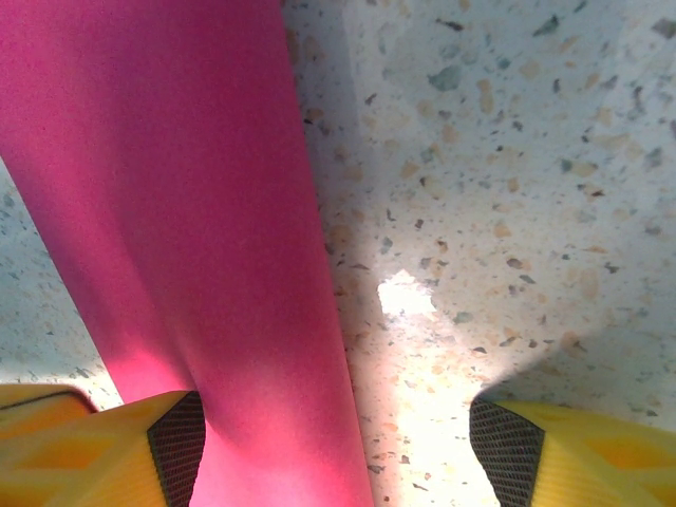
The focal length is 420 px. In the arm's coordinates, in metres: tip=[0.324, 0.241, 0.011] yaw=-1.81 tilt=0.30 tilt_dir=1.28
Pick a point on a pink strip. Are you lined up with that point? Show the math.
Pink strip: pixel (181, 180)
Going straight down, the gripper lands at: (345, 411)
Gap right in the picture ≈ -0.025 m
Gap up in the picture ≈ 0.054 m
Picture right, in the arm's axes = (cos(yaw), sin(yaw)) = (cos(-1.81), sin(-1.81)) = (-0.237, -0.972)
Picture up, in the arm's axes = (-sin(yaw), cos(yaw)) = (0.972, -0.237)
Move = gap right × picture right + gap up × picture up = -0.025 × (-0.237, -0.972) + 0.054 × (0.972, -0.237) = (0.058, 0.012) m
New position = tip + move = (0.324, 0.241) + (0.058, 0.012) = (0.382, 0.253) m
Length of the move = √(0.058² + 0.012²) = 0.059 m
Lined up (within 0.02 m)? 0.059 ≥ 0.02, so no
